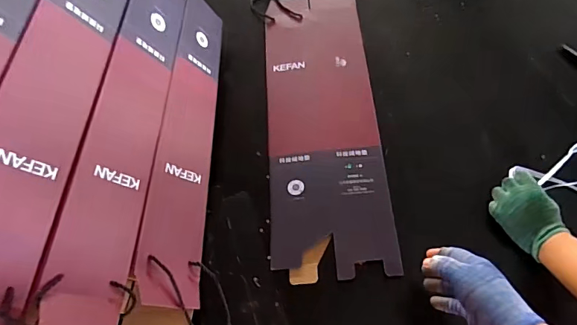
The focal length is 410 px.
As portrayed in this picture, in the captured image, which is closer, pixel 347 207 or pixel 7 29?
pixel 7 29

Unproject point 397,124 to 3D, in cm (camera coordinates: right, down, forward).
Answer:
(19.6, -6.8, 72.9)

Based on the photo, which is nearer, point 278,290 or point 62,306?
point 62,306

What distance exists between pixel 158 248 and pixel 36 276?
0.148 metres

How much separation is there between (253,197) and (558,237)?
450 millimetres

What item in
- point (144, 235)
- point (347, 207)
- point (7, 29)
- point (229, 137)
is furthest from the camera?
point (229, 137)

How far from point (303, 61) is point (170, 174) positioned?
1.086 feet

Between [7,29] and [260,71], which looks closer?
[7,29]

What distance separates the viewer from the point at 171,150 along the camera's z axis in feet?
2.102

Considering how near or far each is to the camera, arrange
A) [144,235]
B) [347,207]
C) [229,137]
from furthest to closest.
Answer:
[229,137] → [347,207] → [144,235]

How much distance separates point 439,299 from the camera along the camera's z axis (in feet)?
1.702

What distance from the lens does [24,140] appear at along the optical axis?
1.614 ft

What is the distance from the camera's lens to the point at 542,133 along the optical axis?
26.85 inches

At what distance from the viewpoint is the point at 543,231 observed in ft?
1.841

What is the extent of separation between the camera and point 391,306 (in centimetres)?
57.8

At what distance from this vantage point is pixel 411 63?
781mm

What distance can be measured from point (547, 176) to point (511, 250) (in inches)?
5.45

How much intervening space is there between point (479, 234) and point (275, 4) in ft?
1.956

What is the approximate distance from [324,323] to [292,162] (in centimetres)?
26.3

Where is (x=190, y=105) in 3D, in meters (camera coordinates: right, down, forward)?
(-0.155, -0.091, 0.683)

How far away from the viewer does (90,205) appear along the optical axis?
53.9cm

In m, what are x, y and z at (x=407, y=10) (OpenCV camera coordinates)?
(0.244, -0.308, 0.833)

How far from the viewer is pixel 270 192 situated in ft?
2.230
